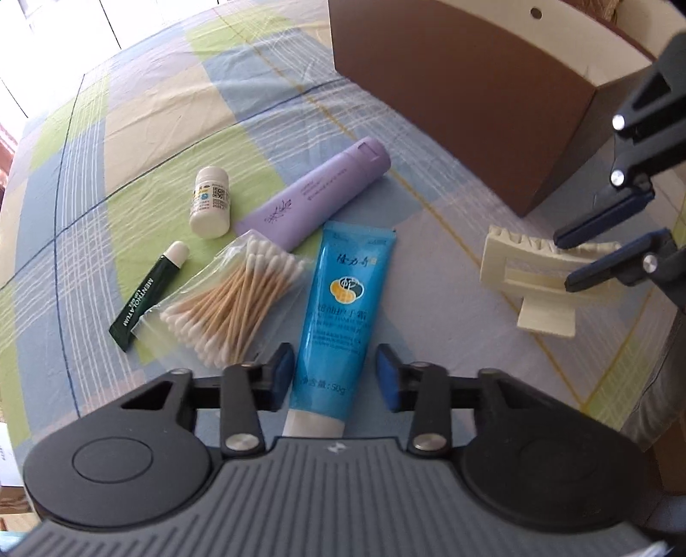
Between the spot at 82,214 and the spot at 493,397, the lens is nearest to the spot at 493,397.
The spot at 414,152 lies at a distance from the spot at 600,385 of about 8.8 inches.
From the lens, the spot at 600,385 is about 5.9 inches away.
Looking through the camera, the spot at 549,144 is about 5.7 inches away.
